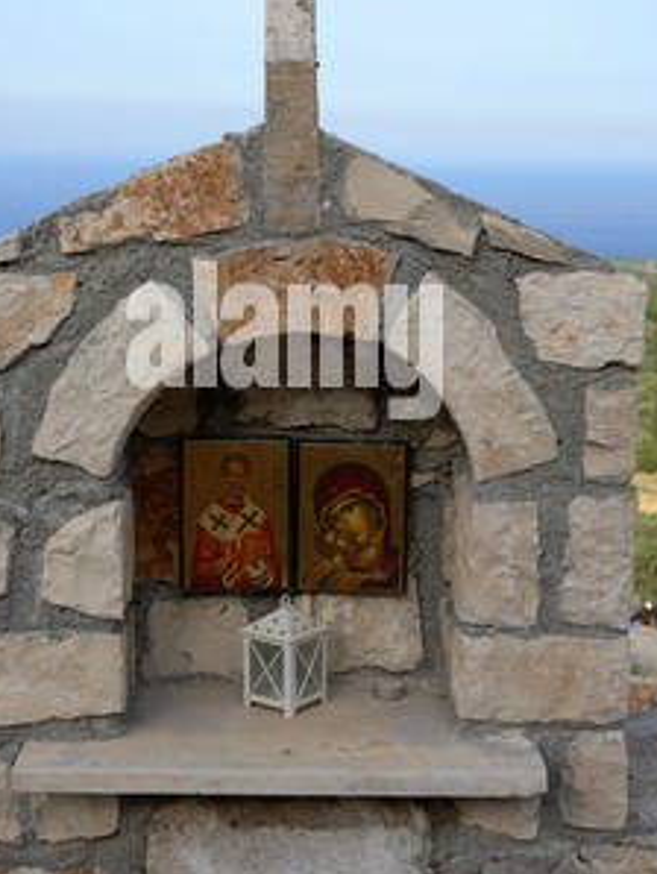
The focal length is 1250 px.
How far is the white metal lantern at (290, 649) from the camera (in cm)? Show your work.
Edges: (285, 595), (285, 718)
Actual span ≈ 33.3 cm
Span in pixels = 718 - 595 = 123 px
Depth = focal length · actual span / span in pixels = 1250 · 33.3 / 123 = 338.4 cm
